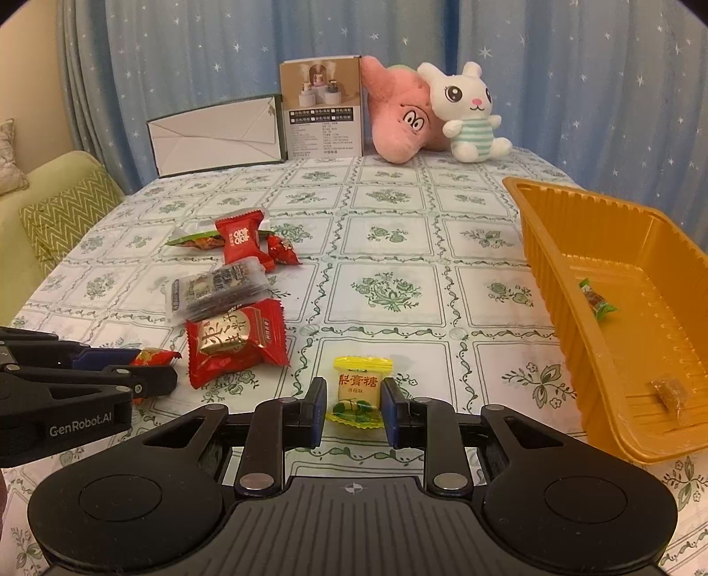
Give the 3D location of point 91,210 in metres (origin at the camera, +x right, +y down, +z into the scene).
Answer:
(-0.918, -0.339, 0.862)

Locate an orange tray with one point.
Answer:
(543, 266)

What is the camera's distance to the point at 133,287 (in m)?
0.273

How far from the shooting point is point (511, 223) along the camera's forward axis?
324 mm

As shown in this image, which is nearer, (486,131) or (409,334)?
(409,334)

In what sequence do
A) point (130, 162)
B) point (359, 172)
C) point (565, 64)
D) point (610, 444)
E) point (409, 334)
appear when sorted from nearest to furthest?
point (610, 444) < point (409, 334) < point (359, 172) < point (565, 64) < point (130, 162)

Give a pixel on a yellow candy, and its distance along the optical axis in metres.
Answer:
[357, 386], 0.136 metres

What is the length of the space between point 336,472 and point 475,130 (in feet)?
1.689

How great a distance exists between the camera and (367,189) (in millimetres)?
392

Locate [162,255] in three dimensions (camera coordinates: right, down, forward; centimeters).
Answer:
(-20.5, -5.6, 31.4)

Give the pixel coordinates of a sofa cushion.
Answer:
(66, 213)

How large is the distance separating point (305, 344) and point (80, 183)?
1246mm

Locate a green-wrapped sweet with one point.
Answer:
[594,301]

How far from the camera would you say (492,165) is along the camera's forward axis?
0.485 metres

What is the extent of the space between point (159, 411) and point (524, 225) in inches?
12.14

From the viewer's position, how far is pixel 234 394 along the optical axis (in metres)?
0.183

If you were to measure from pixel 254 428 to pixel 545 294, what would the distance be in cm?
22.6

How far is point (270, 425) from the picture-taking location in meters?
0.080

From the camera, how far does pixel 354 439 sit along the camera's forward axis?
0.160m

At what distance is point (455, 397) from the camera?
0.175m

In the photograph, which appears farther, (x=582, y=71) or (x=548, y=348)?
(x=582, y=71)
